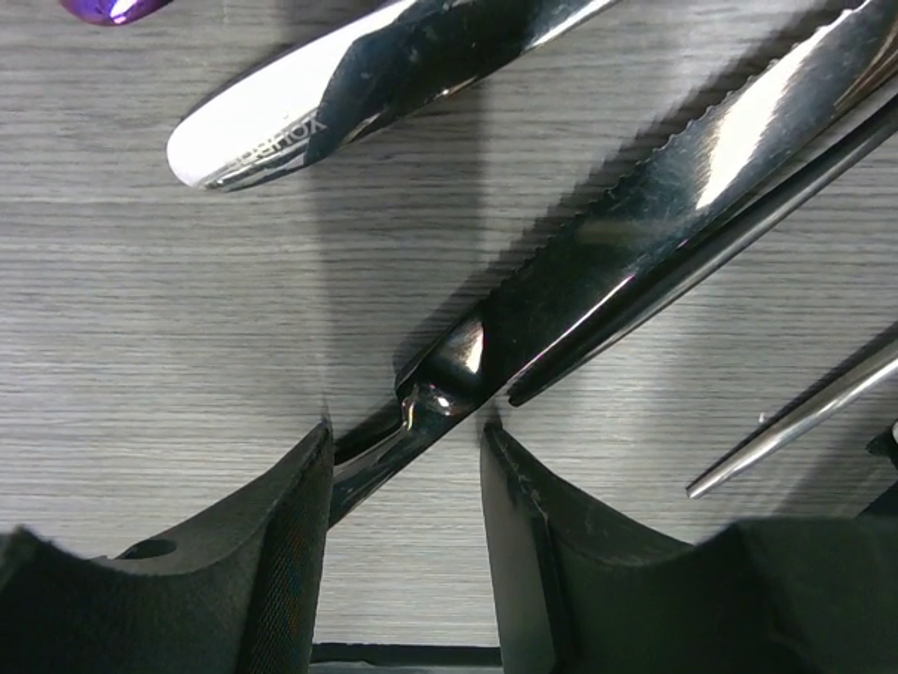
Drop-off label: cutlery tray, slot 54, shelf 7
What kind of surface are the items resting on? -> A grey wood-grain surface
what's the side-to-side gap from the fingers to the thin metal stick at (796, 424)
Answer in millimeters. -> right 90
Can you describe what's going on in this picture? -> Several shiny metal utensils are spread out at an angle, seen close up from above. Two dark gripper fingers reach in from the bottom edge, on either side of a utensil's handle. A bit of something shiny and purple shows at the top left.
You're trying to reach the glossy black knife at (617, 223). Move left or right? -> right
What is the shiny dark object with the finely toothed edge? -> It is a table knife with a serrated blade.
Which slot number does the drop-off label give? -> Slot 54
